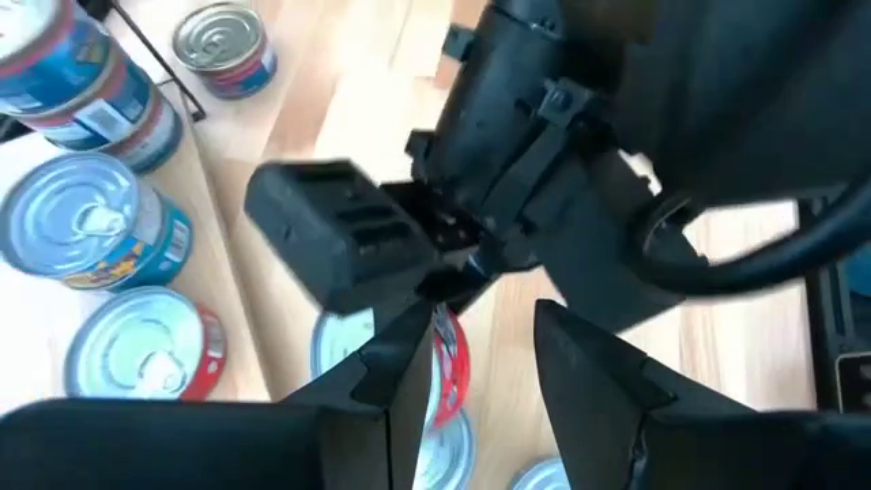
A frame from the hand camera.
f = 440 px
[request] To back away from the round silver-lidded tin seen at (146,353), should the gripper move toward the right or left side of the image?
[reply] Right.
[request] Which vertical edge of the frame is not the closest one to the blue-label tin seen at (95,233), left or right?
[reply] Right.
